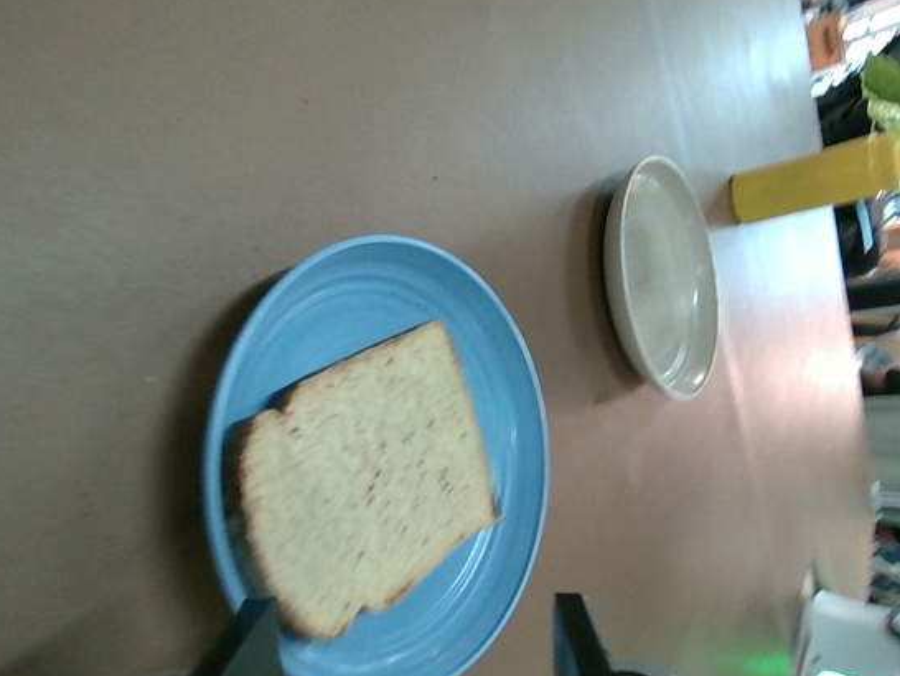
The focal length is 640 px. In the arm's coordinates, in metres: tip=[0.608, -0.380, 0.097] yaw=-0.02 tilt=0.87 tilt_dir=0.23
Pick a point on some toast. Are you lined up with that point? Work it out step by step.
Toast: pixel (365, 474)
Spot straight below the gripper: (232, 579)
Gap right in the picture: about 0.055 m
Gap up in the picture: about 0.034 m
Picture right, in the arm's axes = (cos(yaw), sin(yaw)) = (cos(-0.02), sin(-0.02)) = (1.000, -0.020)
Picture up, in the arm's axes = (-sin(yaw), cos(yaw)) = (0.020, 1.000)
Move = gap right * picture right + gap up * picture up = 0.055 * (1.000, -0.020) + 0.034 * (0.020, 1.000) = (0.056, 0.033) m
Target = tip + move = (0.608, -0.380) + (0.056, 0.033) = (0.664, -0.347) m
Distance to move = sqrt(0.056^2 + 0.033^2) = 0.065 m
Lined up (within 0.02 m)? 0.065 >= 0.02, so no
